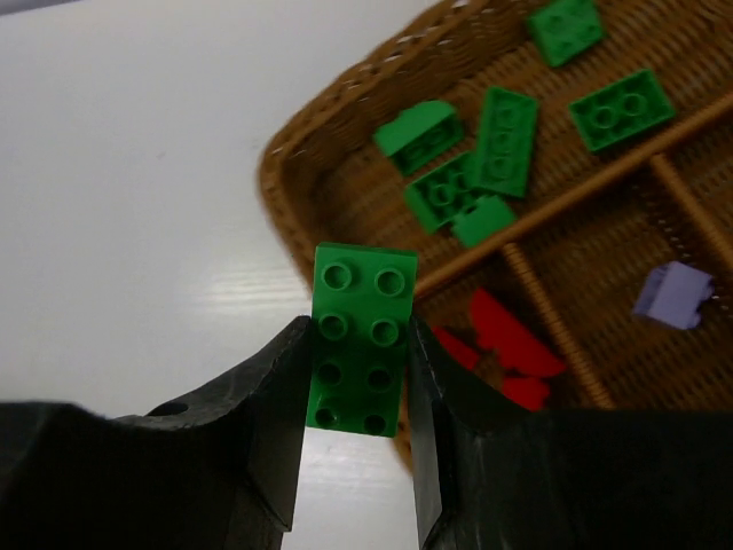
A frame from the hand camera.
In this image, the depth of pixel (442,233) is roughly 293 millimeters.
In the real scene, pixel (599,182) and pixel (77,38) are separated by 423 millimeters, point to point.
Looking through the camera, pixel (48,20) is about 384 millimeters away.
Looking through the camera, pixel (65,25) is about 380 millimeters away.
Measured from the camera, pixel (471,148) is 289 millimeters away.
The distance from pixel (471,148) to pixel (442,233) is 57 millimeters.
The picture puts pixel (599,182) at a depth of 225 millimeters.
